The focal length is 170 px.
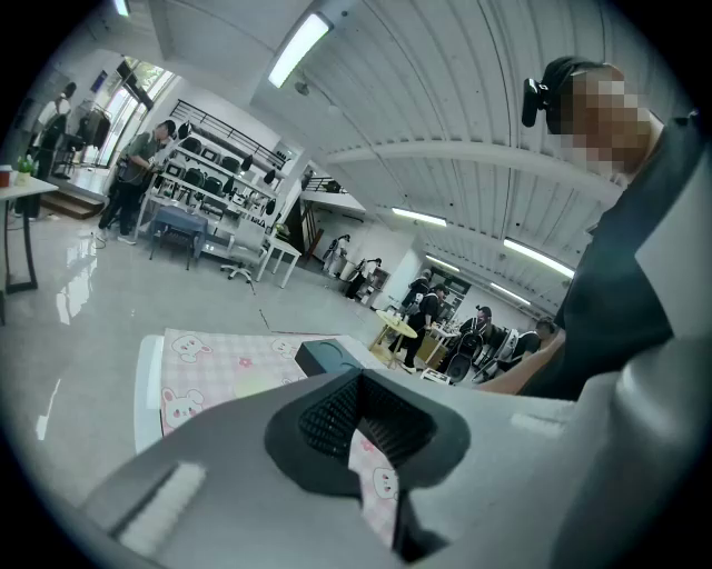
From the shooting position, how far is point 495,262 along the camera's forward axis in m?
3.329

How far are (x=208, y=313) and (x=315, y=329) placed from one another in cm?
132.9

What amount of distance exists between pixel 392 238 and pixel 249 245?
11.551 feet

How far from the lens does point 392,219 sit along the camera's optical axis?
14.938 ft

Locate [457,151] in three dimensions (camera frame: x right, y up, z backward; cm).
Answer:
(105.3, 141.5, -134.3)

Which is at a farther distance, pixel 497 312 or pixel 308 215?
pixel 308 215

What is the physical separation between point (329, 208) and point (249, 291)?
14.815ft

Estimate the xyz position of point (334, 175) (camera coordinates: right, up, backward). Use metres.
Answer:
(-0.524, 2.480, -3.362)

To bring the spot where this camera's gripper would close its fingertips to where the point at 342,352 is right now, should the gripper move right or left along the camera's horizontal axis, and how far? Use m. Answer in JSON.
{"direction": "left", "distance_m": 0.058}

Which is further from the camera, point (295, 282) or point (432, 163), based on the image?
point (295, 282)

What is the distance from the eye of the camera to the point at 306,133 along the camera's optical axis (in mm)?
2496

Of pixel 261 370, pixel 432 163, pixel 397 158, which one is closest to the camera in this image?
pixel 261 370

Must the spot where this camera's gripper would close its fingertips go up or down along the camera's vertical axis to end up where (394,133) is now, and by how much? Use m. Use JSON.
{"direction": "up", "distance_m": 2.037}

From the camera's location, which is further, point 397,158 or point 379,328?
point 379,328

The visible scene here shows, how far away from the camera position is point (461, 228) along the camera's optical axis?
2.986m

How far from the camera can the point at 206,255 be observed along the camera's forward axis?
224.9cm

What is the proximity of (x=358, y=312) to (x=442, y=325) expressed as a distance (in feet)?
6.412

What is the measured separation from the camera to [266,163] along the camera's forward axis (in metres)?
2.206

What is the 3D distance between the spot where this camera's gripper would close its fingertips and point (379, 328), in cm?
375.8

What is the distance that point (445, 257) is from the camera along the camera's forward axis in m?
4.518

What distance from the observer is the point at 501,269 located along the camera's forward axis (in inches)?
134.77

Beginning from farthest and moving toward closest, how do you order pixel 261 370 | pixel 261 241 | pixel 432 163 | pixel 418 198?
pixel 418 198
pixel 261 241
pixel 432 163
pixel 261 370

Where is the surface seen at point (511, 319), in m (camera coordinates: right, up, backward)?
(4.250, -0.945, -3.679)

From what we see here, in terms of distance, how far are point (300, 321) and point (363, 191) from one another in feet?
11.416

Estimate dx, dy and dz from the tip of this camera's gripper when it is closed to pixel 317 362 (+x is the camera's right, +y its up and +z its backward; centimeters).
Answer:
(-11.4, -15.2, -30.7)

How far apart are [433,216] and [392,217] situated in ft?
6.804

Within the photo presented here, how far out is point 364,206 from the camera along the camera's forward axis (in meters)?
4.226
